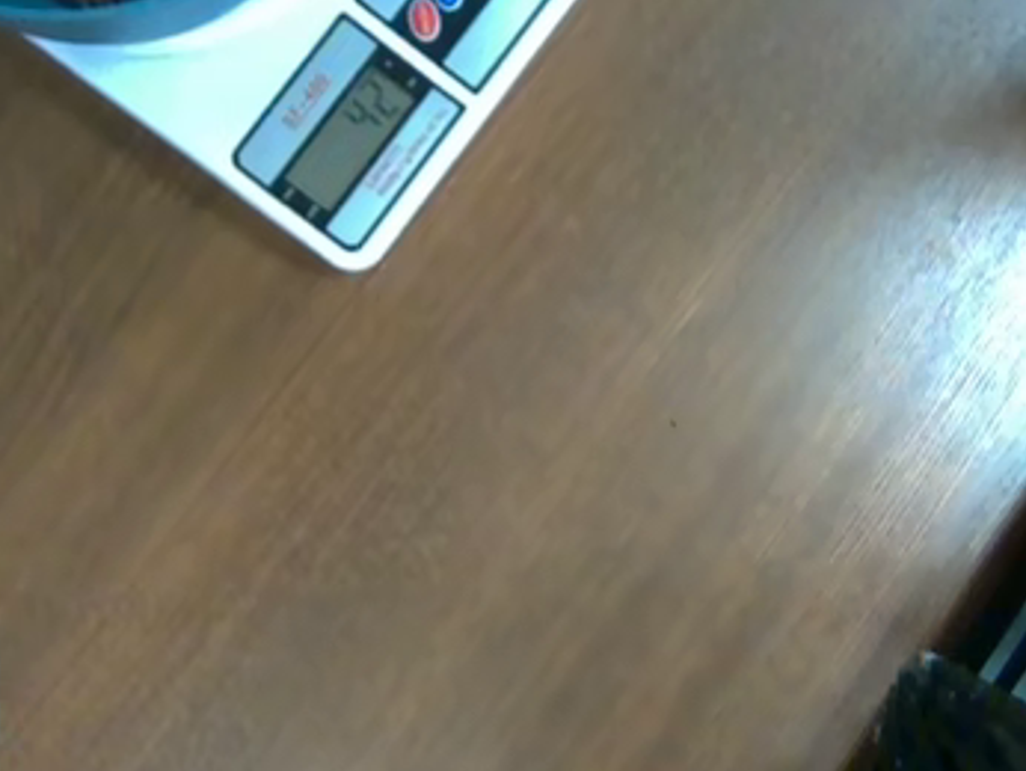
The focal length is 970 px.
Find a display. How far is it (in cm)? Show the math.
Pixel: (375, 108)
Edges: (306, 197), (395, 81)
Size in pixels = √((395 - 306)² + (197 - 81)²) = 146 px
True size ≈ 5.2 cm
Depth = focal length · true size / size in pixels = 970 · 5.2 / 146 = 34.5 cm
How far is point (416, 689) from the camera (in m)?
0.348
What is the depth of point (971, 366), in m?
0.367
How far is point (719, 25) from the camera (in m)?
0.373
